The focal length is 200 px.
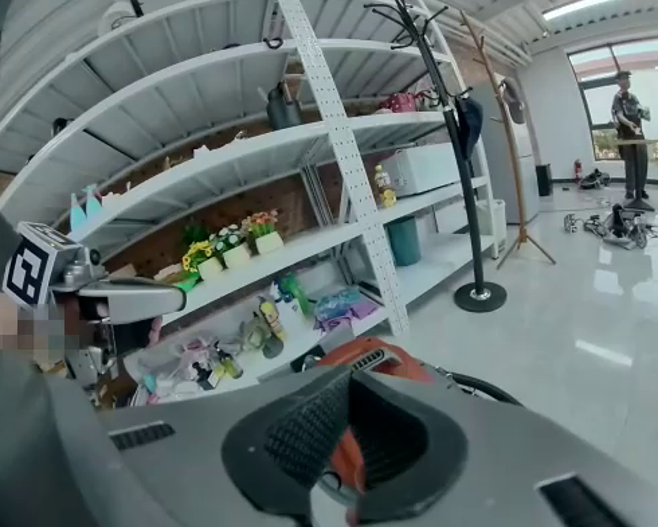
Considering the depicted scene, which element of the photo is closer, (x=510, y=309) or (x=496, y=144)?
(x=510, y=309)

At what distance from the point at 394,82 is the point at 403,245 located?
1187 millimetres

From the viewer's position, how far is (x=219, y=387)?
79.5 cm

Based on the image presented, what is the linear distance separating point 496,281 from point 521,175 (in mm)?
1236

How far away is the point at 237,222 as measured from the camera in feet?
4.129

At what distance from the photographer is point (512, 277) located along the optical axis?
3.046 feet

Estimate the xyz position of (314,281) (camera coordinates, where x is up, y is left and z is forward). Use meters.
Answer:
(-0.130, 0.102, 1.452)

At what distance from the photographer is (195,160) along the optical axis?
1.933 ft

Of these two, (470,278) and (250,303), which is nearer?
(470,278)

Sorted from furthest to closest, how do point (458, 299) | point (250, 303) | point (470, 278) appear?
point (250, 303) → point (470, 278) → point (458, 299)

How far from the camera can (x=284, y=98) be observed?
66.6 cm

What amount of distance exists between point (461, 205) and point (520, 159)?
74.2 cm

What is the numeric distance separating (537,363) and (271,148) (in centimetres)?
130.4

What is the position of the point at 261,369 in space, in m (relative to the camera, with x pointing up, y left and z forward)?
(-0.469, 0.315, 0.842)

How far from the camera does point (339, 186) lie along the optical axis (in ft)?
4.643

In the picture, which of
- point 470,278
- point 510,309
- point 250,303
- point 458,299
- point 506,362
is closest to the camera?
point 506,362

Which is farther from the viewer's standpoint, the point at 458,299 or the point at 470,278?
the point at 470,278

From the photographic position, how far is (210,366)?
2.913 feet

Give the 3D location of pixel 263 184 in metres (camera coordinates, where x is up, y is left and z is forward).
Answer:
(0.512, 0.433, 1.279)

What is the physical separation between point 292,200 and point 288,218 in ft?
0.398

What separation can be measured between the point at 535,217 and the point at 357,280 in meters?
2.101

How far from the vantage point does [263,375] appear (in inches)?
17.92

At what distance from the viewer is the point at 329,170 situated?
1373mm
